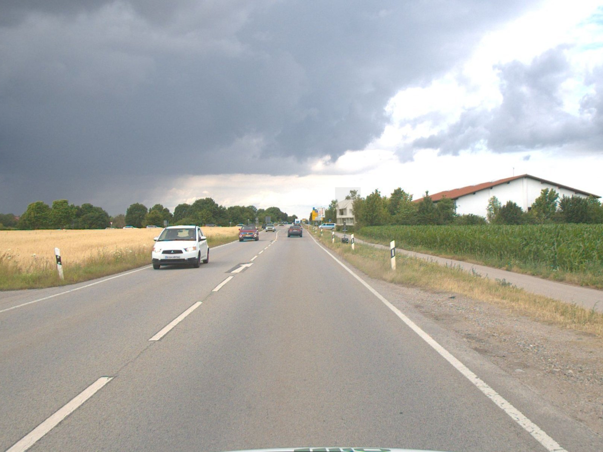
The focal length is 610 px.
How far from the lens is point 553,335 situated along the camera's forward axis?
8.21 m

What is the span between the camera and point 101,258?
25.0 metres

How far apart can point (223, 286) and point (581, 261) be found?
45.5ft

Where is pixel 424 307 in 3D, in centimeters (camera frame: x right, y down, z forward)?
(233, 147, 1147)

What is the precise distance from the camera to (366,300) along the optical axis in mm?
12454

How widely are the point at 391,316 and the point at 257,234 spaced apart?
50719mm

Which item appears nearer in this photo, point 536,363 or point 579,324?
point 536,363

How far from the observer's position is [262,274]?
18733mm

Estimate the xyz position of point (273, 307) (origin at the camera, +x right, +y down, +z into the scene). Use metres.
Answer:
(-0.52, 1.43, 11.24)

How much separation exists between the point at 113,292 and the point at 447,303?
7.88 meters

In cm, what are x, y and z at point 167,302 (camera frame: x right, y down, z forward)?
(-263, 144, 1205)

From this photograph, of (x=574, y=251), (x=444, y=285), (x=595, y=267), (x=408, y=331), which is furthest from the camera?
(x=574, y=251)

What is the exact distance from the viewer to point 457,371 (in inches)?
253

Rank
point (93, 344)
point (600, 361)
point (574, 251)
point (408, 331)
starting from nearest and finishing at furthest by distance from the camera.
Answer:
point (600, 361)
point (93, 344)
point (408, 331)
point (574, 251)

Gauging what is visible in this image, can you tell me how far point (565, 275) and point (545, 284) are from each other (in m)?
1.78

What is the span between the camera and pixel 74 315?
10704 millimetres

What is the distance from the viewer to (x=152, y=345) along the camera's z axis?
300 inches

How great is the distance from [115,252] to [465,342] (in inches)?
856

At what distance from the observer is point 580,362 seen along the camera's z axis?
21.4 feet

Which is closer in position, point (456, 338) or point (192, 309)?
point (456, 338)

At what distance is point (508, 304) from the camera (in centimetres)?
1108

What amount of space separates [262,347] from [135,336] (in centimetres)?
191

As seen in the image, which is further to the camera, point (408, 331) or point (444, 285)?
point (444, 285)
